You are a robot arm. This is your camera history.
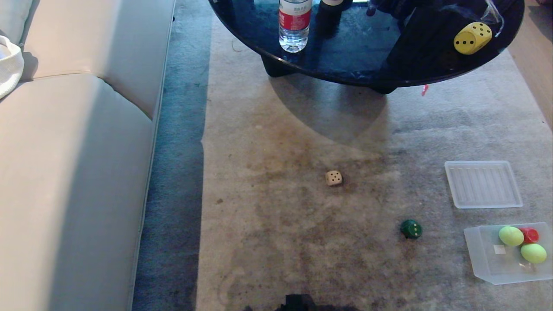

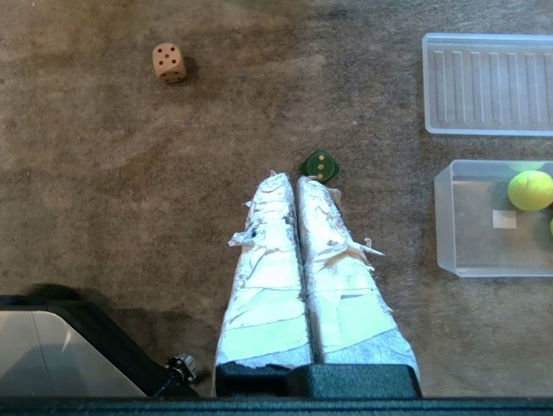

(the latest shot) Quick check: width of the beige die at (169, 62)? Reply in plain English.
Approximately 5.4 centimeters.
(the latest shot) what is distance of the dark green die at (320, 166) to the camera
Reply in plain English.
It's about 60.5 centimeters away.
